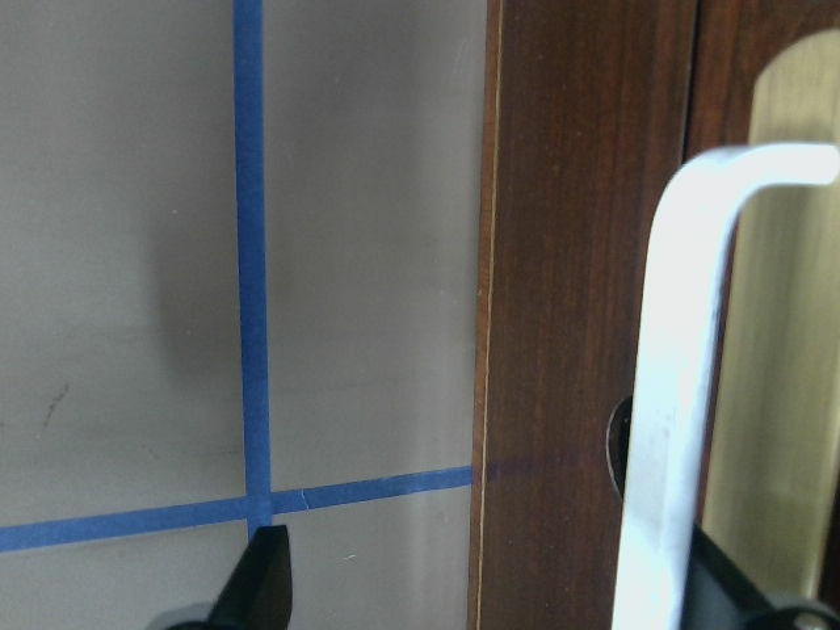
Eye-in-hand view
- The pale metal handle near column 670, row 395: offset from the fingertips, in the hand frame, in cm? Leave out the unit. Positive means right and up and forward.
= 3.7, 4.6, -3.3
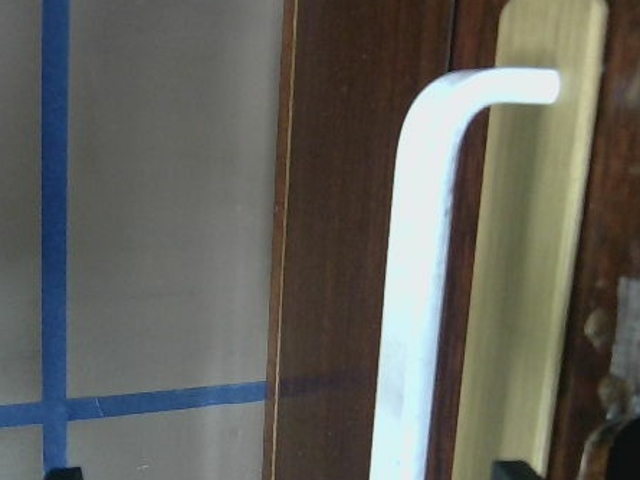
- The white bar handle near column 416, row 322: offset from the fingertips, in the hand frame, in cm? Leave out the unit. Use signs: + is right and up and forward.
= 2.9, 4.0, -0.7
